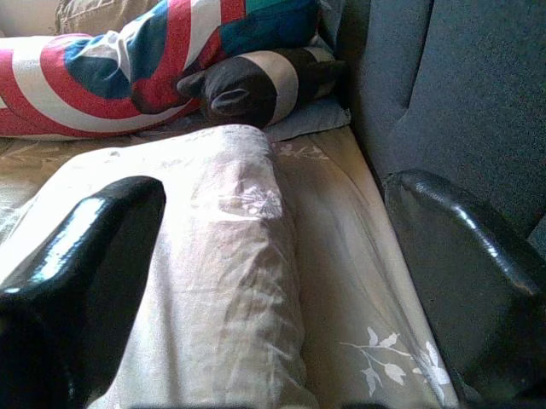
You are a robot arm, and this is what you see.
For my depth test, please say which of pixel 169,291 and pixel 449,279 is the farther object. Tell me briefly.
I think pixel 169,291.

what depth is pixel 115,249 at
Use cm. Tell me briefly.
Maybe 6.7 cm.

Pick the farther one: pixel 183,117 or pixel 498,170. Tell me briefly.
Pixel 183,117 is deeper.

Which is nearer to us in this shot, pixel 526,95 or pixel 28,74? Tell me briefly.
It looks like pixel 526,95 is nearer.

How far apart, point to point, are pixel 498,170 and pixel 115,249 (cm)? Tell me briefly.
The distance is about 28.9 cm.

